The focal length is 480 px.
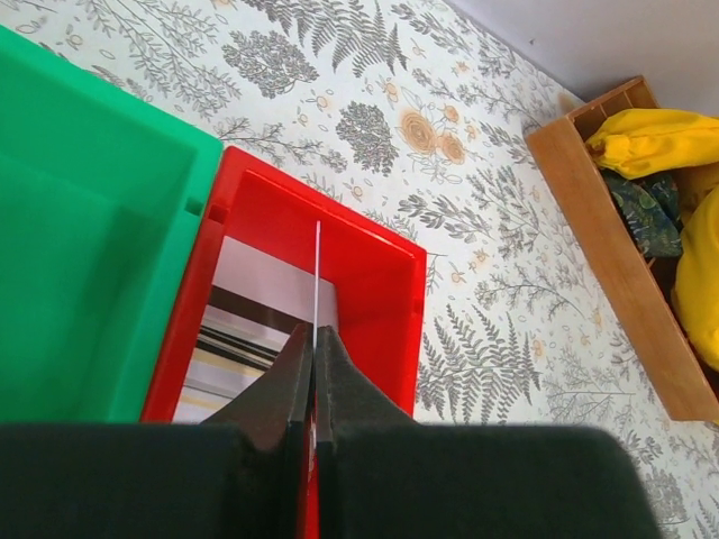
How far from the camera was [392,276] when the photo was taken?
261mm

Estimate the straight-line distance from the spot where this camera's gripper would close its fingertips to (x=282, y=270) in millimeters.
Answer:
125

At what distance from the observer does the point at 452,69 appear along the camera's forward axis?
1.564ft

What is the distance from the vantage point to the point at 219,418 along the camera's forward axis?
0.255 feet

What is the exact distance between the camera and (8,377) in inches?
7.64

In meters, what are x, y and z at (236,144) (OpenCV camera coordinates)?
(-0.078, -0.079, 0.301)

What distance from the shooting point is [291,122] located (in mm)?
334

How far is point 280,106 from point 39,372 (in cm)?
22.2

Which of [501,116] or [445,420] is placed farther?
[501,116]

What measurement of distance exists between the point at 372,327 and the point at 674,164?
40.2cm

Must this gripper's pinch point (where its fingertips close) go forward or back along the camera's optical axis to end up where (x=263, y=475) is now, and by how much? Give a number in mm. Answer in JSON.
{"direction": "back", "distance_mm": 104}

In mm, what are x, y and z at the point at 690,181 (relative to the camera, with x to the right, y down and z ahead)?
(344, -92, 528)

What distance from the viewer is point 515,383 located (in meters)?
0.401

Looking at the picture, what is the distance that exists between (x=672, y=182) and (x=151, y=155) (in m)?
0.500

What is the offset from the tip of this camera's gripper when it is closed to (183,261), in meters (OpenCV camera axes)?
(-0.053, -0.023, 0.030)

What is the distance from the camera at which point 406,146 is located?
40.1cm

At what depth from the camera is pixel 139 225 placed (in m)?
0.245

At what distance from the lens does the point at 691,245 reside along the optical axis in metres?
0.494

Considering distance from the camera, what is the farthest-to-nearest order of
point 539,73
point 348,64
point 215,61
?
point 539,73, point 348,64, point 215,61

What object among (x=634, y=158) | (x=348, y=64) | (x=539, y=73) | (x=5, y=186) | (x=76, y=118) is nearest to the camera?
(x=76, y=118)

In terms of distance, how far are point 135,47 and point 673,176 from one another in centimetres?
53.7

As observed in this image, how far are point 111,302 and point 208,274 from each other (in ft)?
0.256

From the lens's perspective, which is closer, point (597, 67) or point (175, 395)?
point (175, 395)

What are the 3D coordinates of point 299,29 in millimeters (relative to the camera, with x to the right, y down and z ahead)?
(-46, -182, 364)

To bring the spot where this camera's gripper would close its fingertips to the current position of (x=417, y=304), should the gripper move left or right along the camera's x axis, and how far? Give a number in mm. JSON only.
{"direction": "right", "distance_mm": 42}

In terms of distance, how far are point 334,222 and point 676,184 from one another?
0.464 meters

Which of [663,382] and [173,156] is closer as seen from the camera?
[173,156]
